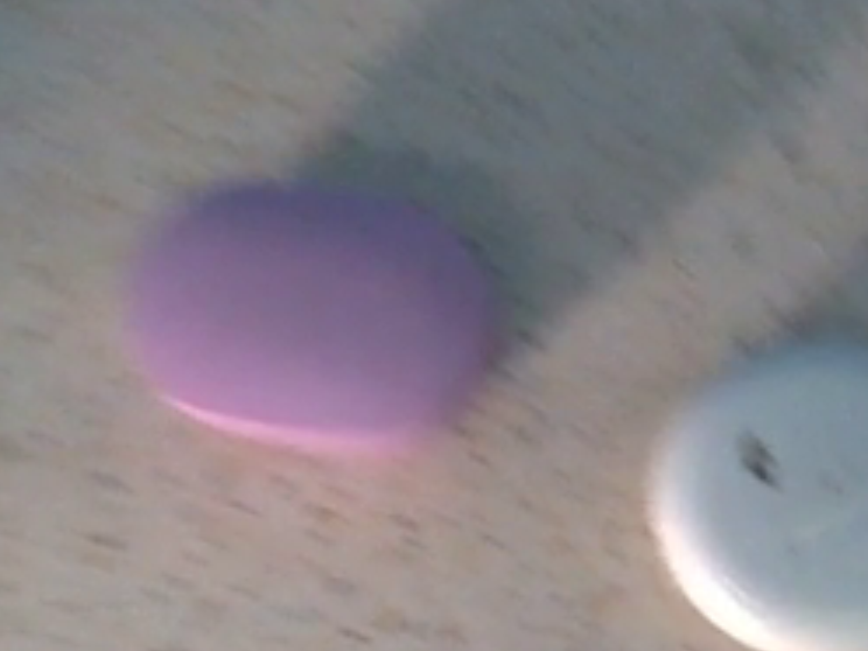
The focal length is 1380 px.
Question: the pink pebble-shaped case at pixel (309, 320) how wide
a: 5.9 centimeters b: 9.4 centimeters
Answer: a

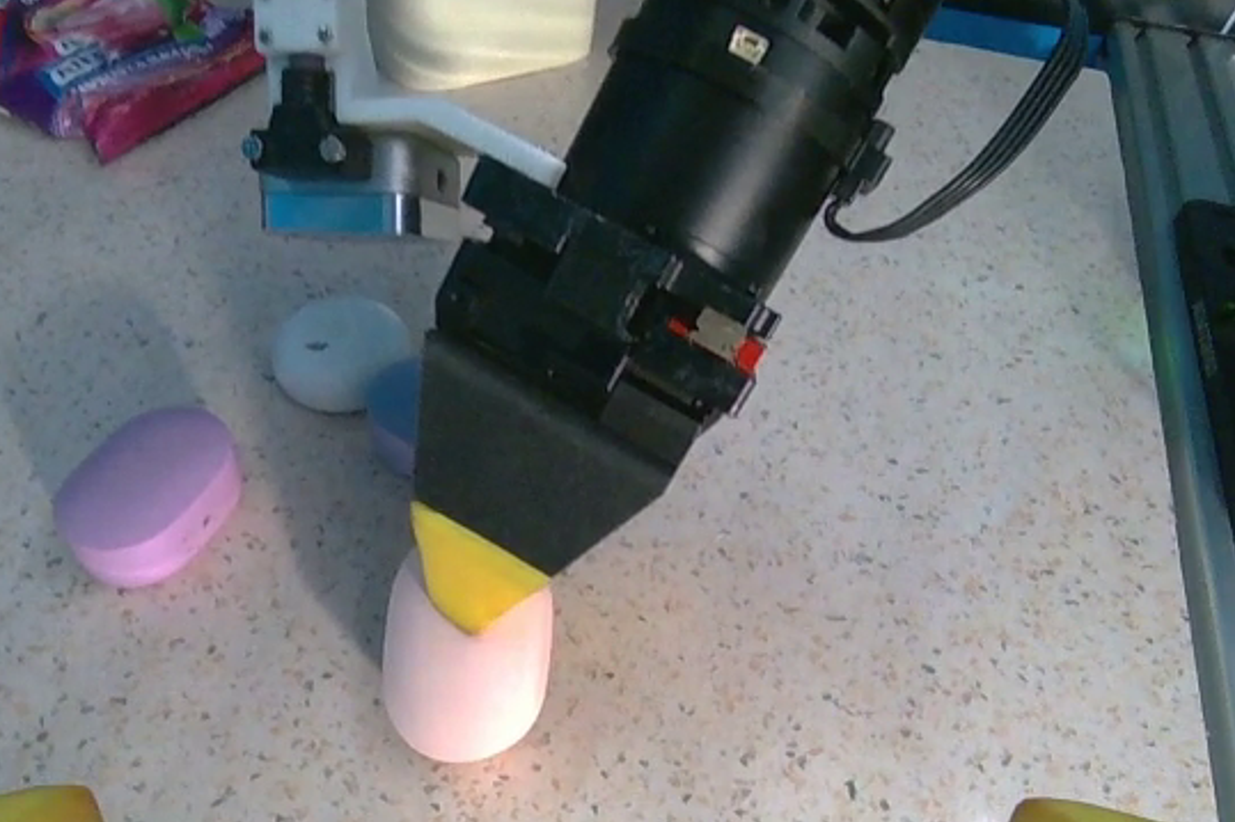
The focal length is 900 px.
Question: the pink charging case how wide
a: 5.9 centimeters b: 9.7 centimeters
Answer: a

